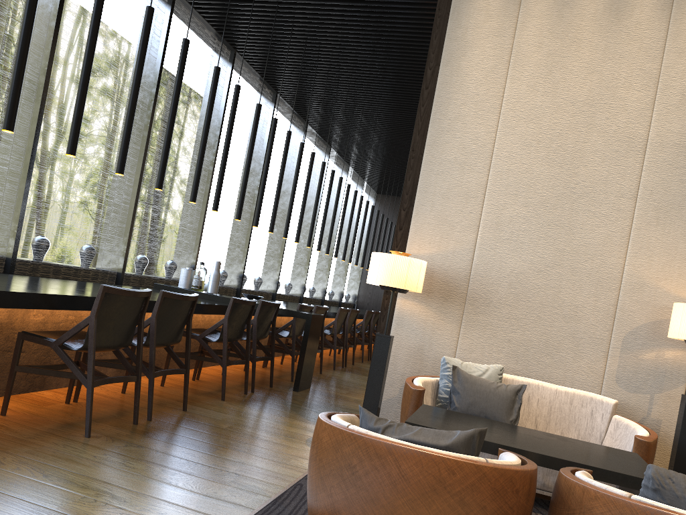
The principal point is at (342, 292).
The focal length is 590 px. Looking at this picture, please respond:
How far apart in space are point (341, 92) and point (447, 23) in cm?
477

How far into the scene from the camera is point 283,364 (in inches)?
293

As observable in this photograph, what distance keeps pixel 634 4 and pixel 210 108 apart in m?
3.48

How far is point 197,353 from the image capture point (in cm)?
514

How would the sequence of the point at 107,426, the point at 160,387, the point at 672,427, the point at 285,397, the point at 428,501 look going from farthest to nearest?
the point at 285,397, the point at 160,387, the point at 672,427, the point at 107,426, the point at 428,501

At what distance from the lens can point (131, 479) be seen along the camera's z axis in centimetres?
271

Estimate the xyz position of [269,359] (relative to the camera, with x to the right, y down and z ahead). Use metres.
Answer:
(-0.70, 0.63, 5.67)

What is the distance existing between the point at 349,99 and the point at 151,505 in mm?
7650

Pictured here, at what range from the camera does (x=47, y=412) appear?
11.6ft

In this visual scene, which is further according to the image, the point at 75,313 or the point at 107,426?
the point at 75,313

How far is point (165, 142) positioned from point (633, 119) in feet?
11.5

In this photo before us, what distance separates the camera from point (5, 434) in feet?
9.83

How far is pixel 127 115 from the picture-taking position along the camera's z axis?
439 cm

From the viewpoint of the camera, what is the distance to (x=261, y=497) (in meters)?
2.80

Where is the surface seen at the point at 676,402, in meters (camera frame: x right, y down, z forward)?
(2.11, 0.69, 3.74)

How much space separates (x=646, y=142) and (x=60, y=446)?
12.9 feet

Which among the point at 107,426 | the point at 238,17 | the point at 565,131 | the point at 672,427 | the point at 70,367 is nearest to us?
the point at 70,367

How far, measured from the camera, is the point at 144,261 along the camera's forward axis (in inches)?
273

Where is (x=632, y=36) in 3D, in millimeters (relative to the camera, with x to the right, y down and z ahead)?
(1915, -1692, 3921)

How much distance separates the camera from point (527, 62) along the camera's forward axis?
13.4 feet

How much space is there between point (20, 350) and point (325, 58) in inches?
224

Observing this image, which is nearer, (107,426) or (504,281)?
(107,426)

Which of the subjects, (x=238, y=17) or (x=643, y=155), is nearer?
(x=643, y=155)
